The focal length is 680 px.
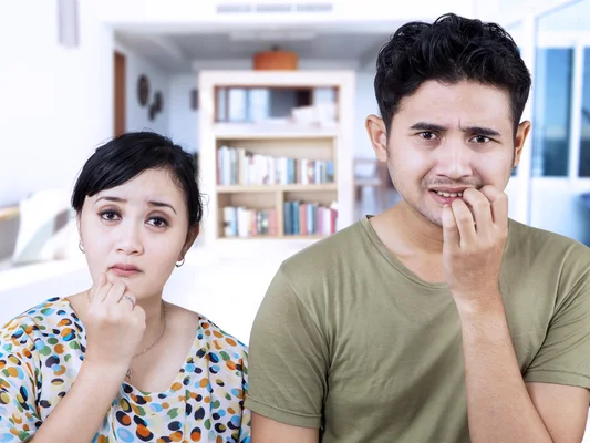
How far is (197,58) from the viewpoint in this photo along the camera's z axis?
529 inches

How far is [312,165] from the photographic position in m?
6.60

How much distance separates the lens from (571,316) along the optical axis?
1144 millimetres

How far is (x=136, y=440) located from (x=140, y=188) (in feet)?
1.30

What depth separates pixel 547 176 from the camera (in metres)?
6.27

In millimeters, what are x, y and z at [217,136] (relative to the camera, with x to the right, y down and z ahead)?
(-737, -805, 6453)

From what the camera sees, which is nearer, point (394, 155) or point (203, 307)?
point (394, 155)

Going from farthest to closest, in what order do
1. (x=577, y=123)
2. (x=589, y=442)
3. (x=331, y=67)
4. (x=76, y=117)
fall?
(x=331, y=67) > (x=76, y=117) > (x=577, y=123) > (x=589, y=442)

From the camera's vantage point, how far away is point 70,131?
7.90 meters

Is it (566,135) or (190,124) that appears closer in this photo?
(566,135)

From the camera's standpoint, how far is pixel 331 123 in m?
6.60

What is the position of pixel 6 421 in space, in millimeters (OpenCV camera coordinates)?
(-390, 270, 913)

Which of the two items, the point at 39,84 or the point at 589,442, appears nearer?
the point at 589,442

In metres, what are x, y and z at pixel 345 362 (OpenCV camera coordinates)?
(0.09, 0.24, 1.15)

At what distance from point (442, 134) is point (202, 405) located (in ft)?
1.95

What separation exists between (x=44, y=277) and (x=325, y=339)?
4.12 metres

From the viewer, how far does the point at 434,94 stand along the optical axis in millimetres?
1136

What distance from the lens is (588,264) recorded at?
118 cm

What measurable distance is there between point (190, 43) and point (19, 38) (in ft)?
17.6

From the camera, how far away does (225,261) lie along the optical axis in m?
5.92

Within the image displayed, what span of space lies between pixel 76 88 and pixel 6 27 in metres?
1.90

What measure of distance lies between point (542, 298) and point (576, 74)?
5.48 metres

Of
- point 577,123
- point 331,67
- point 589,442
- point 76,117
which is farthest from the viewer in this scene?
point 331,67
